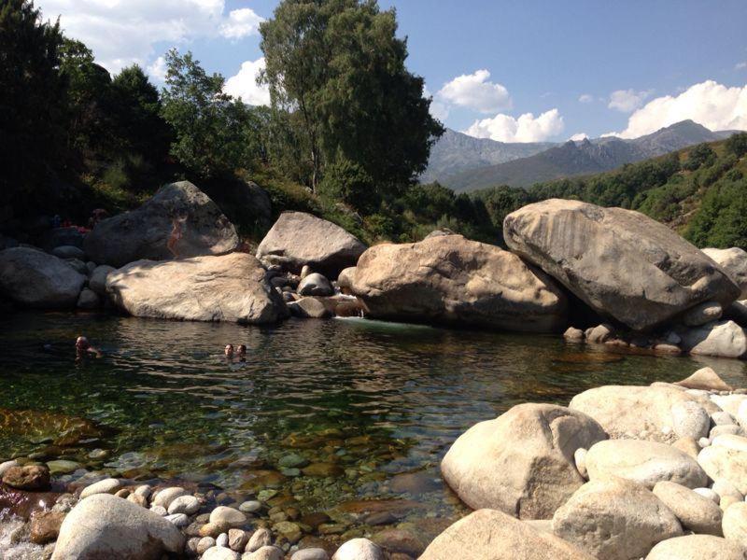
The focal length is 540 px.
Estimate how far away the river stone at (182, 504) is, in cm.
613.5
